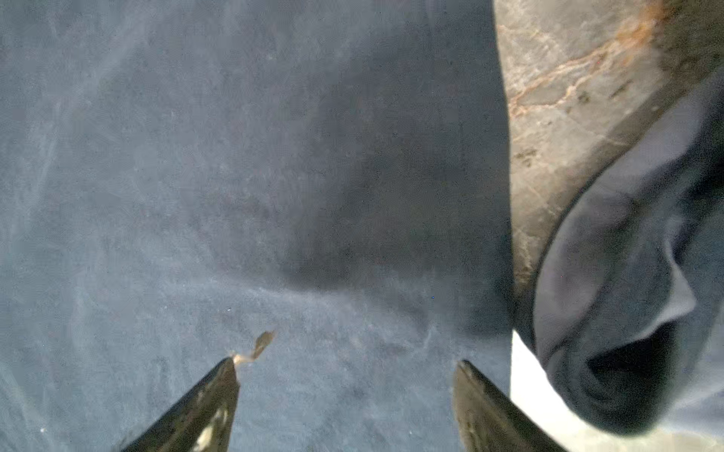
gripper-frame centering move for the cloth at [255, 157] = left by 1.7 inches, up by 2.4 inches
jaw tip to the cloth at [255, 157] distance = 3.8 inches
